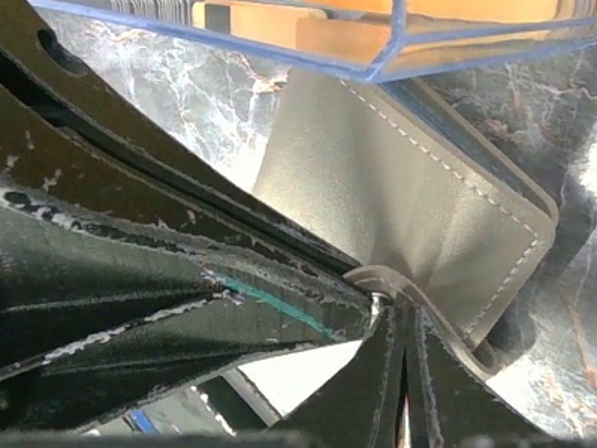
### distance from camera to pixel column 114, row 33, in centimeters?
26.0

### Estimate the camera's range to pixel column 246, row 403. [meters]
0.260

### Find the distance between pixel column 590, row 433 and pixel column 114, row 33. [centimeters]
21.7

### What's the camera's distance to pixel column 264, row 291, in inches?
5.1

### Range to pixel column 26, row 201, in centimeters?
9.3

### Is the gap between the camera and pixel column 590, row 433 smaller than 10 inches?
Yep

